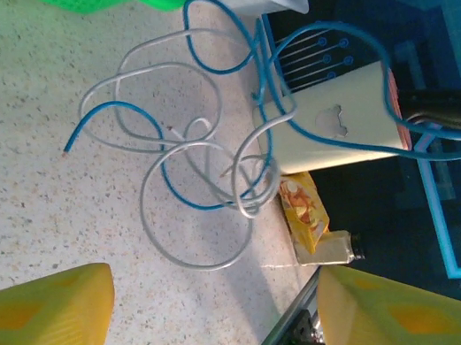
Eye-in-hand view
**Question:** If someone blew on the small yellow packet @ (304, 210) from the side facing away from the middle of the photo, which way would it drift in the image, left or right?
**Answer:** left

**Question:** If the small yellow packet @ (304, 210) were shoved to the right across the picture, would it head toward the edge or the middle?
**Answer:** the edge

